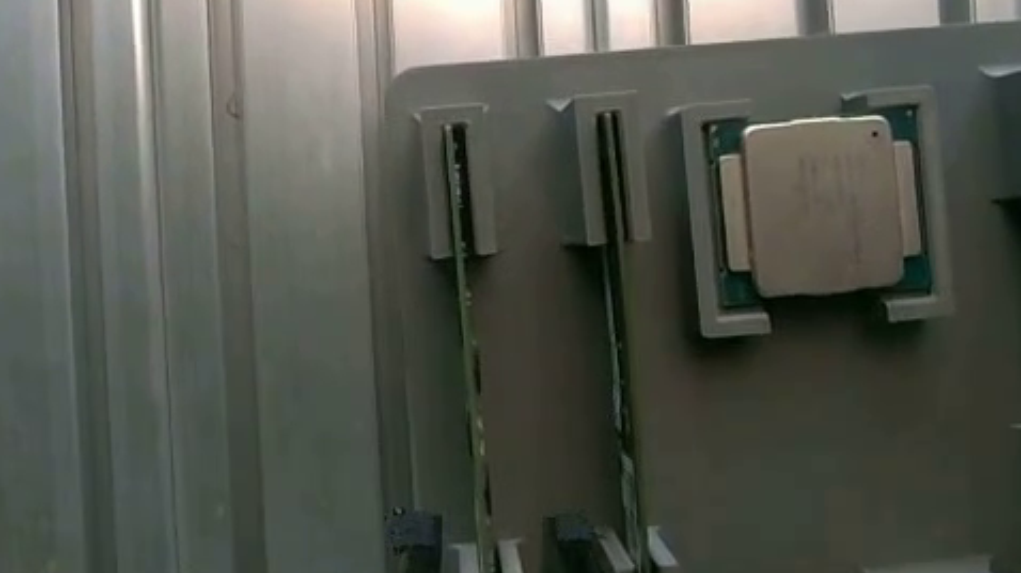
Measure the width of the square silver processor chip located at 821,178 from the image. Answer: 4 cm
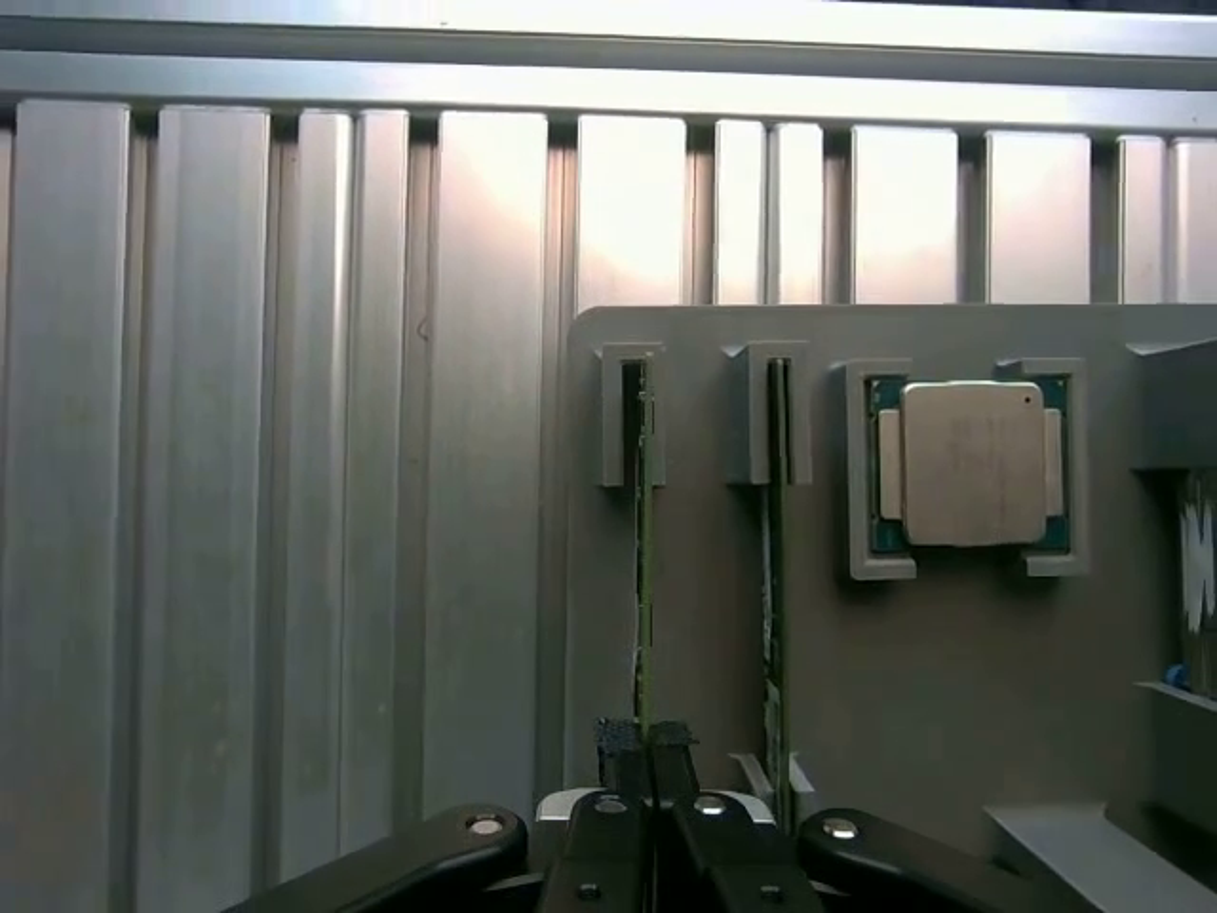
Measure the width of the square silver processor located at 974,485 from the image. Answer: 4 cm
